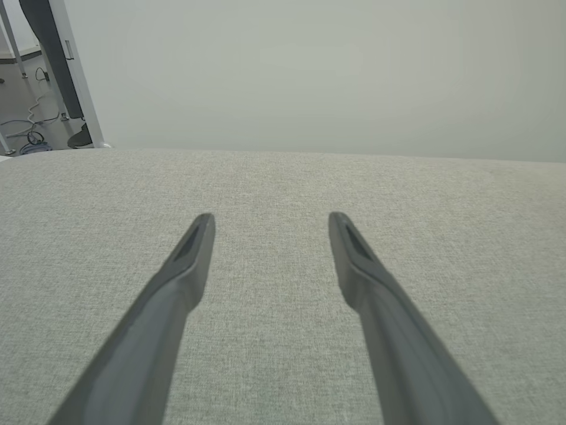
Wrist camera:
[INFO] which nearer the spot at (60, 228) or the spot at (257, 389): The spot at (257, 389)
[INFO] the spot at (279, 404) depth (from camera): 15.3 centimetres
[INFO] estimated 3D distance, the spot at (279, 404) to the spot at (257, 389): 1.3 centimetres
